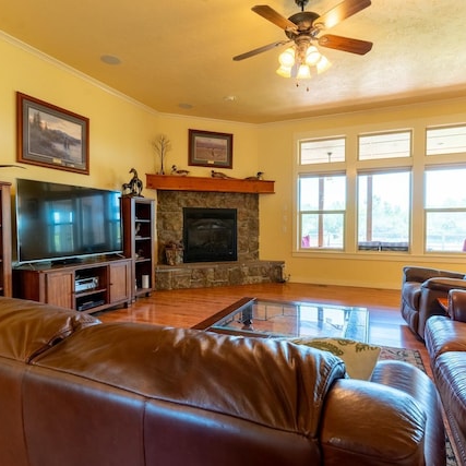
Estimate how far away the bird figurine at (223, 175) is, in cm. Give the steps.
Edges: (210, 173), (233, 178)
Real size ≈ 40.0 cm
Apparent size = √((233 - 210)² + (178 - 173)²) = 24 px
Focal length ≈ 320 px
Distance from the camera = focal length · real size / apparent size = 320 · 40.0 / 24 = 533.3 cm
